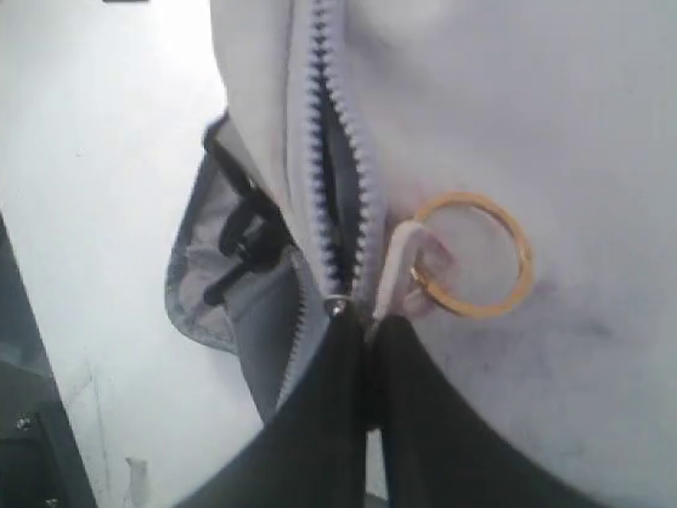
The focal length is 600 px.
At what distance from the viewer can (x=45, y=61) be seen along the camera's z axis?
666 mm

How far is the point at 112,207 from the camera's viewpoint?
1.708 feet

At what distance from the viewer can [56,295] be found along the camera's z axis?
0.529 meters

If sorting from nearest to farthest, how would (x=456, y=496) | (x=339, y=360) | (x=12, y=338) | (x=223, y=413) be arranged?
1. (x=456, y=496)
2. (x=339, y=360)
3. (x=223, y=413)
4. (x=12, y=338)

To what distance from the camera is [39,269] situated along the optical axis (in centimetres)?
55.5

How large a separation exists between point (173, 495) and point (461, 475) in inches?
14.72

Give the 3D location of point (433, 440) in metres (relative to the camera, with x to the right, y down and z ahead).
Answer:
(0.012, 0.023, 0.076)

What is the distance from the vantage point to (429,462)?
7.1 cm

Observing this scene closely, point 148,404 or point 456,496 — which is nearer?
point 456,496

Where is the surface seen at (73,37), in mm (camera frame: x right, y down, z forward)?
(-286, -235, 648)

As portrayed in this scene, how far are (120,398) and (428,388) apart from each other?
40.8 cm

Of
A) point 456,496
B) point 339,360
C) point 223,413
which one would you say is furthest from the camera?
point 223,413

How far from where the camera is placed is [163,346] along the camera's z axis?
0.440m

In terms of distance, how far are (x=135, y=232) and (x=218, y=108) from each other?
4.77 inches

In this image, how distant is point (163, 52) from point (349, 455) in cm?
53.7

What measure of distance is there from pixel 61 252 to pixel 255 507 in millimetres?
537

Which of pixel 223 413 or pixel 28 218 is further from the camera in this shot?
pixel 28 218

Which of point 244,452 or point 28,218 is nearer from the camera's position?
point 244,452

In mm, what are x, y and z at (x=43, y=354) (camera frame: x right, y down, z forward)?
(-246, 83, 517)

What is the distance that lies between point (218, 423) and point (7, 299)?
0.979 feet

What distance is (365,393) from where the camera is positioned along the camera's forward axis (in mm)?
104

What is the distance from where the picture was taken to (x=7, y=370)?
53.5 centimetres

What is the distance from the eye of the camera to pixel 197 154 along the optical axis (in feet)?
1.565
